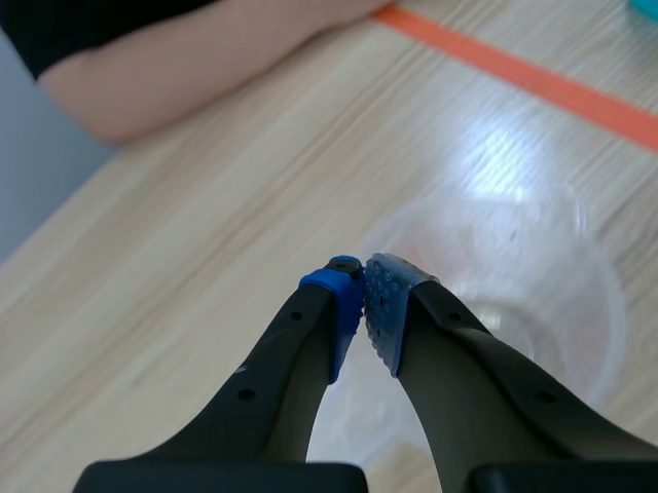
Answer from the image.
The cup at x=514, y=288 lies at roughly 0.21 metres from the camera.
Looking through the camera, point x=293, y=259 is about 0.28 metres away.
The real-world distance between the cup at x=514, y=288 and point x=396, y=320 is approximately 0.13 metres.
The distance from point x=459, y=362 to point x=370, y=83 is 0.28 metres.
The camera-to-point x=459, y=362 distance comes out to 0.08 metres.
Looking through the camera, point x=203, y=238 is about 0.32 metres away.
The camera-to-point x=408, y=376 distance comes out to 0.11 metres.
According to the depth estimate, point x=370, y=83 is 0.31 metres from the camera.
